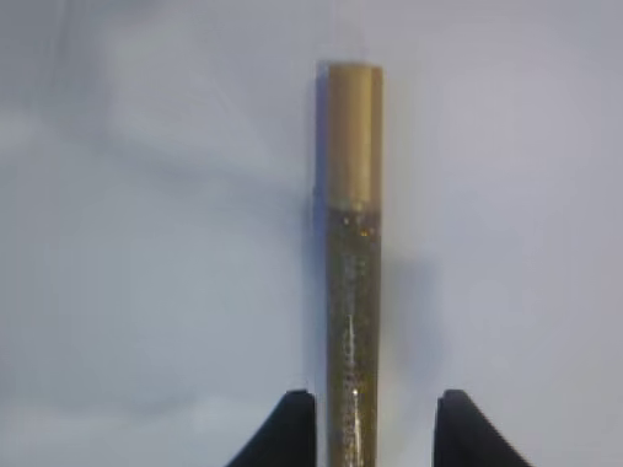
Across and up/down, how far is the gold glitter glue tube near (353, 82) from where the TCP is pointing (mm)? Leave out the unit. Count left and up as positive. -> (+5, +64)
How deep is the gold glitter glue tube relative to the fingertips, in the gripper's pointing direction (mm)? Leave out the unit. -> 39
